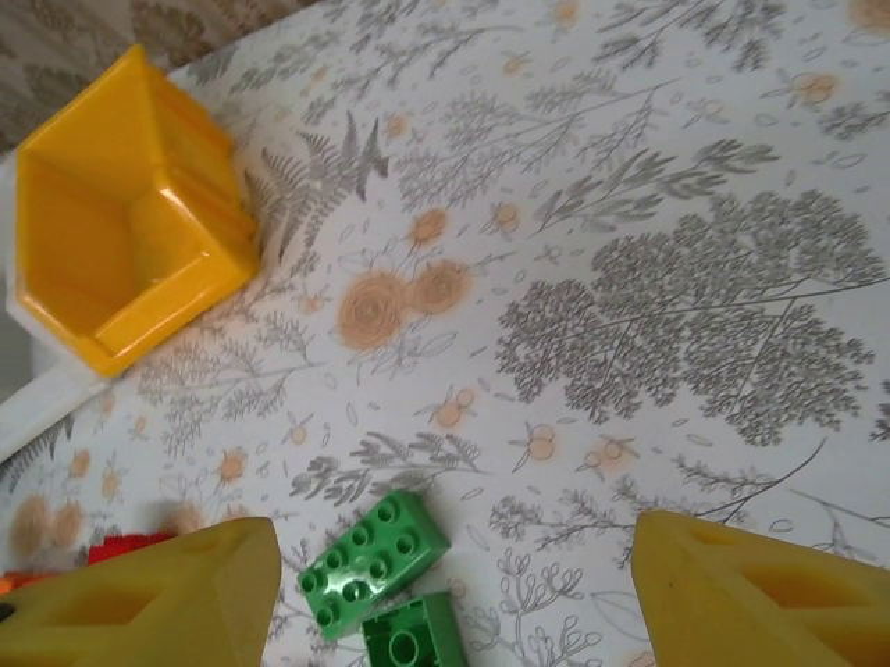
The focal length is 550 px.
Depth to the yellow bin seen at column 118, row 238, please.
around 15.8 in
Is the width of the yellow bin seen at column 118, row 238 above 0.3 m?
no
